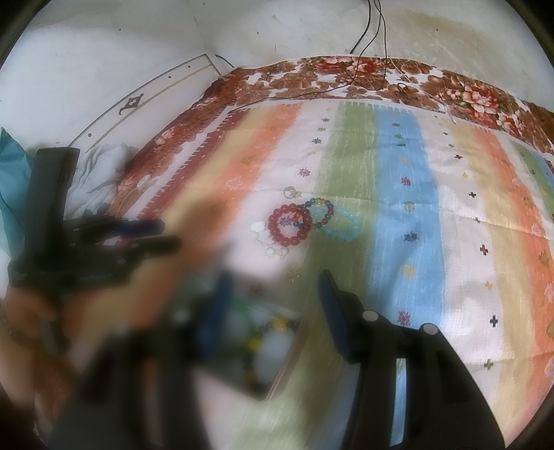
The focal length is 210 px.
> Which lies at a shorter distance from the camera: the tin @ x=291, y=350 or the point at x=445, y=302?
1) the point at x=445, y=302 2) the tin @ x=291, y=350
2
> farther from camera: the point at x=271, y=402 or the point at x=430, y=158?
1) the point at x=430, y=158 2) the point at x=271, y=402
1
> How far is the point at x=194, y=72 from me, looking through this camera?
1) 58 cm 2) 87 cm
2
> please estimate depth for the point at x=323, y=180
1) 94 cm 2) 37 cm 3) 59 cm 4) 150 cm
2
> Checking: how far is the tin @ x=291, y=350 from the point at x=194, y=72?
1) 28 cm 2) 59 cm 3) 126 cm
3
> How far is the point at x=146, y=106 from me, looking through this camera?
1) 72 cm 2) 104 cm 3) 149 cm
1
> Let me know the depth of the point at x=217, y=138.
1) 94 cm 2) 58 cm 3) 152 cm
2
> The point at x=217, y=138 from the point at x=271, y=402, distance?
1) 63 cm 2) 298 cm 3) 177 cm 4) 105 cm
1
